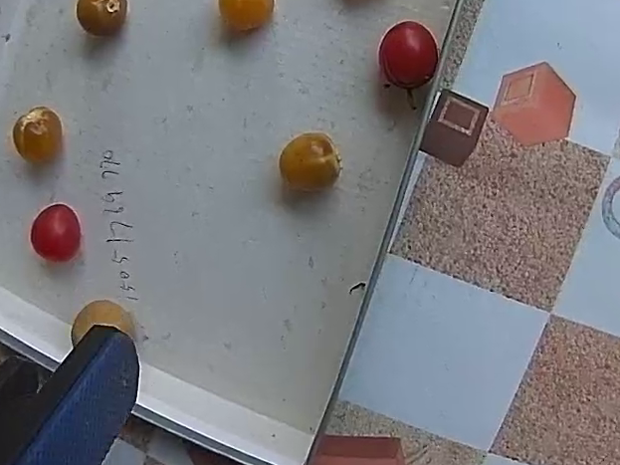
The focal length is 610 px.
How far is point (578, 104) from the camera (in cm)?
22.4
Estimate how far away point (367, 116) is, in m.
0.229
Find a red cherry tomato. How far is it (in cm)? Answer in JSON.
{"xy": [409, 55], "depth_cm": 21.0}
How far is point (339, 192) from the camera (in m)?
0.228
